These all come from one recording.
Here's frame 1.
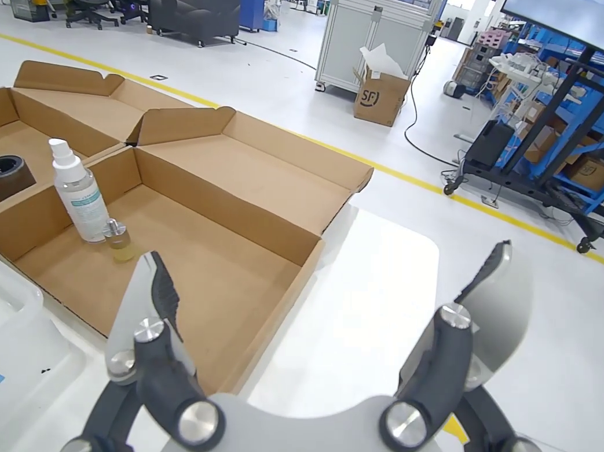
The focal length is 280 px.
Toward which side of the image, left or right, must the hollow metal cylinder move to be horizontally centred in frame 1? right
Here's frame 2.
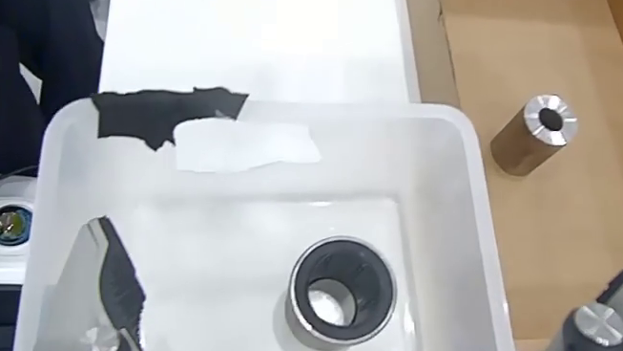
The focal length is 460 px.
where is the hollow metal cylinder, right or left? right
